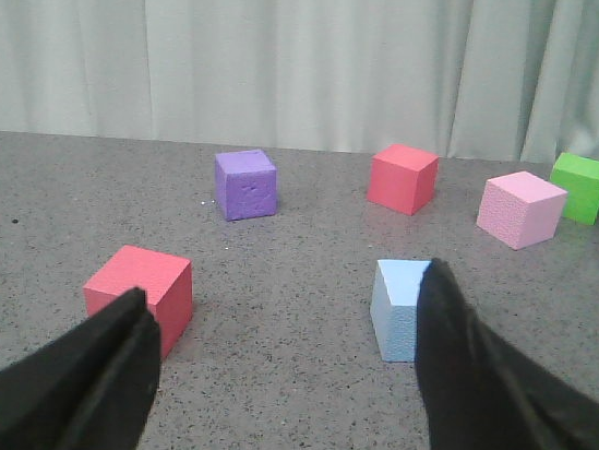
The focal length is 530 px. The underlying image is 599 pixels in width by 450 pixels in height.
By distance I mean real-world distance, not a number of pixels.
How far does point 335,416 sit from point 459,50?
547 mm

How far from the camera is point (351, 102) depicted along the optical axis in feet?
2.529

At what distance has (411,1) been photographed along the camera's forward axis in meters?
0.701

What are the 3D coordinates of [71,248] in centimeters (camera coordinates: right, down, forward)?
(-23.4, 2.4, 55.2)

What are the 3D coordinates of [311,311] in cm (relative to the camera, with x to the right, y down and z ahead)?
(1.1, 7.9, 48.8)

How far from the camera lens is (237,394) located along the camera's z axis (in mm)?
403

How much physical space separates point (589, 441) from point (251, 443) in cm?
33.2

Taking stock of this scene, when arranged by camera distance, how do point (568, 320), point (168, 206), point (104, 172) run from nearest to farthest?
point (568, 320) < point (168, 206) < point (104, 172)

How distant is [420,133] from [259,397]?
51.4cm

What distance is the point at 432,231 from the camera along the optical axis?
2.037ft

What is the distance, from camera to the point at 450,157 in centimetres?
80.7

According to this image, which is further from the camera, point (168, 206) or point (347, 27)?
point (347, 27)

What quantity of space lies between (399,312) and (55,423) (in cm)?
36.0

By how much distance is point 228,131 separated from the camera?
0.798 metres

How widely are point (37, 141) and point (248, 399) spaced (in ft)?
1.860

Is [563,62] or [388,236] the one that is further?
[563,62]

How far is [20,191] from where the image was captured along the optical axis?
649mm

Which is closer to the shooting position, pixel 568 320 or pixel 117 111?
pixel 568 320

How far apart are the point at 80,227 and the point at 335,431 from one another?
1.196ft

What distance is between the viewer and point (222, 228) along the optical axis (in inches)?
23.65

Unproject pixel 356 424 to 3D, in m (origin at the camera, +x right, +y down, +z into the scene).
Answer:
(0.040, 0.141, 0.386)

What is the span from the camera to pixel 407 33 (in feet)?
2.362

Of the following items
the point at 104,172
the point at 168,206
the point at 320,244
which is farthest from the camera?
the point at 104,172
